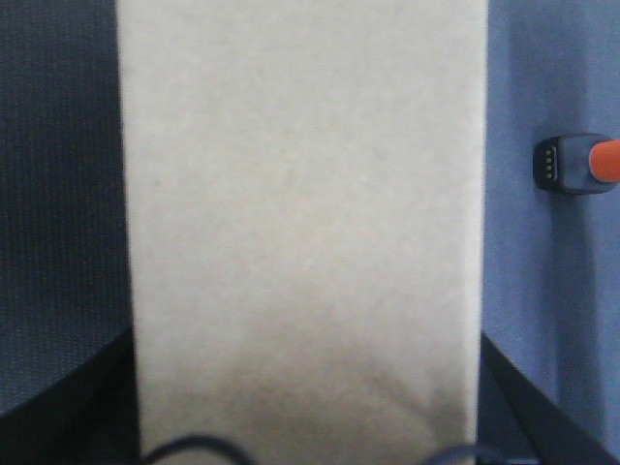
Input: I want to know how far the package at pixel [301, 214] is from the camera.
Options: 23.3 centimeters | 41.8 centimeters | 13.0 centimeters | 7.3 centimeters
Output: 7.3 centimeters
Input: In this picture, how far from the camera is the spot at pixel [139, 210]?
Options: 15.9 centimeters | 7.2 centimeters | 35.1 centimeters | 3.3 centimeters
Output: 7.2 centimeters
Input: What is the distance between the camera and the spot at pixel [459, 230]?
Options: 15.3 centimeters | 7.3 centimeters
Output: 7.3 centimeters
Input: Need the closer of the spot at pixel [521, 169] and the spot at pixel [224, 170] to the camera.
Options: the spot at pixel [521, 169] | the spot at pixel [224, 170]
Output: the spot at pixel [224, 170]
